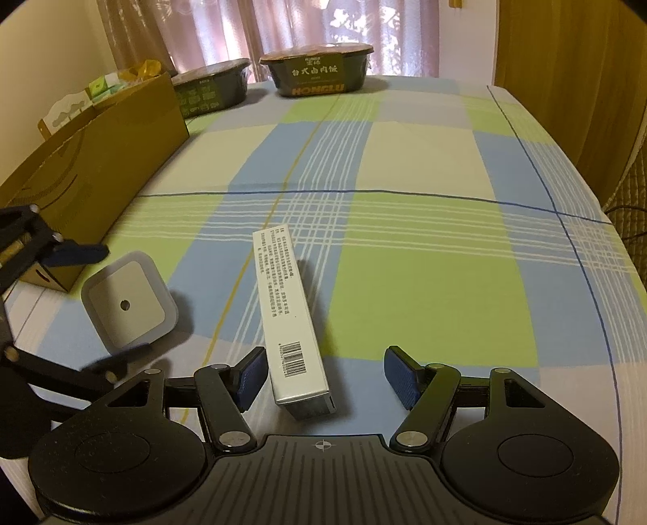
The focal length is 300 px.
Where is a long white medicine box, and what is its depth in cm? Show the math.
Position in the image: (289, 318)
Endpoints: (263, 330), (311, 318)
Span in the image = √((311 - 263)² + (330 - 318)²) = 49 px
Real span ≈ 2.7 cm
Depth = focal length · real span / span in the image = 300 · 2.7 / 49 = 16.5 cm
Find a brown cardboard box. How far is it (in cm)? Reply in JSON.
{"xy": [96, 177], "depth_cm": 27.5}
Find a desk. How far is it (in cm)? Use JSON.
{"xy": [425, 282], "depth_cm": 21.2}
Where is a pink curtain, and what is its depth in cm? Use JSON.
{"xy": [291, 24], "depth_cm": 106.3}
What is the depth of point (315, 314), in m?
0.207
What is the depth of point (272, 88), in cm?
56.4
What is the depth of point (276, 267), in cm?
18.5
